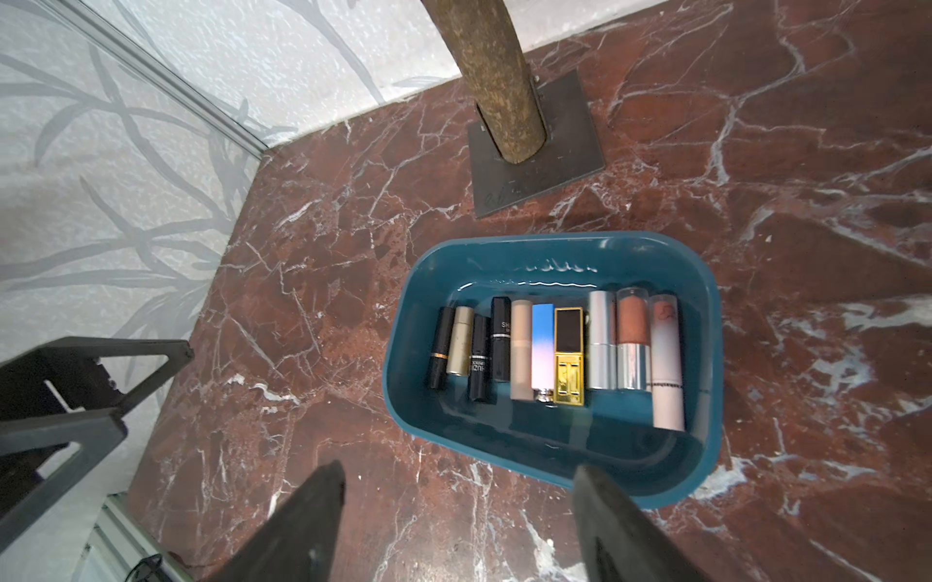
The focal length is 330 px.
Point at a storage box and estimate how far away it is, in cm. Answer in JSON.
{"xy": [555, 269], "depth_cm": 30.1}
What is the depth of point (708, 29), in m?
0.326
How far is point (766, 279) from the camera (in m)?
0.240
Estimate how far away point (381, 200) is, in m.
0.492
